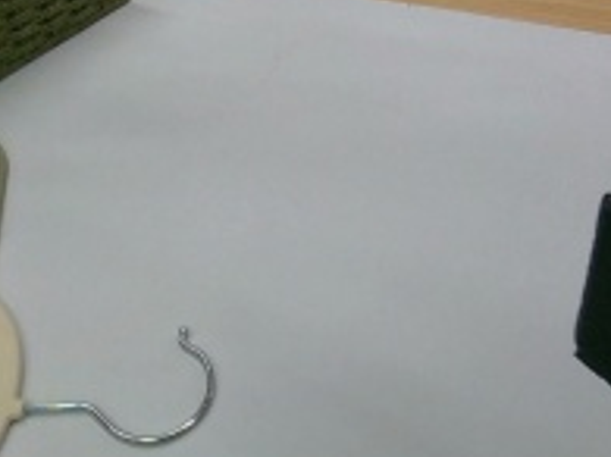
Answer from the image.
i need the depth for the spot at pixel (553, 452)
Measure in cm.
24.2

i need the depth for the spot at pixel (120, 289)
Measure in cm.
31.1

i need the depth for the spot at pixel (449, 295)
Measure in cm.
29.3

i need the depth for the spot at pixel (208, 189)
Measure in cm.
35.8

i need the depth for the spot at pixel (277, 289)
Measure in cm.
30.3

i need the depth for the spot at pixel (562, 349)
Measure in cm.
27.0

